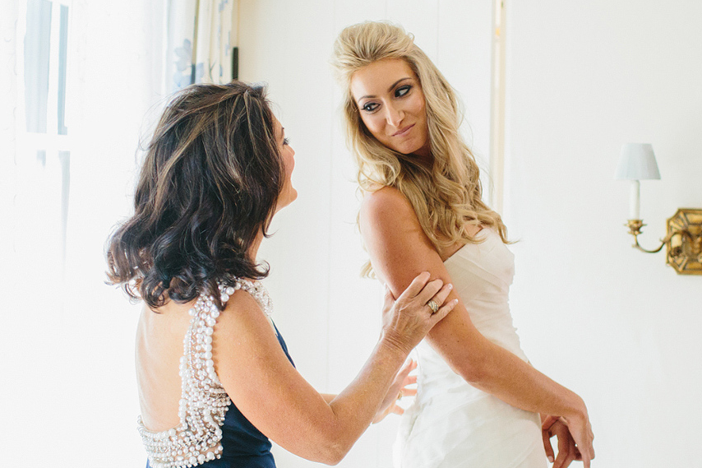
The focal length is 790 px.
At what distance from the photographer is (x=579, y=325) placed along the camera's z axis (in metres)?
2.52

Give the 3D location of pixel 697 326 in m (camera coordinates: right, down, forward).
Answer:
(1.05, 0.28, 2.46)

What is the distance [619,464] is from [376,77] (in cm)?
155

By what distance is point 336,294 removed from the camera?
267cm

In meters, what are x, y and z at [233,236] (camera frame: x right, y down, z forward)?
(-0.18, 0.00, 1.20)

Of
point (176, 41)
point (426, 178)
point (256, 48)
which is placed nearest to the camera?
point (426, 178)

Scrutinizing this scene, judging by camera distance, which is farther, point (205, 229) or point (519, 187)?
point (519, 187)

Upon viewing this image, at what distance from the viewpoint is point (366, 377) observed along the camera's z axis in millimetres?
1279

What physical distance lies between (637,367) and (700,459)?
33 centimetres

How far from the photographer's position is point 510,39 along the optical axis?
2.55 m

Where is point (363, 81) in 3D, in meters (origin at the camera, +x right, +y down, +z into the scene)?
(0.03, -0.32, 1.66)

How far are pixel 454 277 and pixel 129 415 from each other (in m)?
1.03

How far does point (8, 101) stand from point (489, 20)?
1.57 m

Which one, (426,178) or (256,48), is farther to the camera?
(256,48)

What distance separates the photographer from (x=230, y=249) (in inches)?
46.9

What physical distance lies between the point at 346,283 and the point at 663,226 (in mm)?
1006

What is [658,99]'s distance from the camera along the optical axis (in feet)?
8.10

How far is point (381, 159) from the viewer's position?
1.71 meters

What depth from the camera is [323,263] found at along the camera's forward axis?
2675mm

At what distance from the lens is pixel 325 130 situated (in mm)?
2652

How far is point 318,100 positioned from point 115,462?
1.31 m

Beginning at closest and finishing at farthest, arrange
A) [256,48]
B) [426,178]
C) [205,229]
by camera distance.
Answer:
[205,229] → [426,178] → [256,48]

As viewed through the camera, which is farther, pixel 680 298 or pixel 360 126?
pixel 680 298
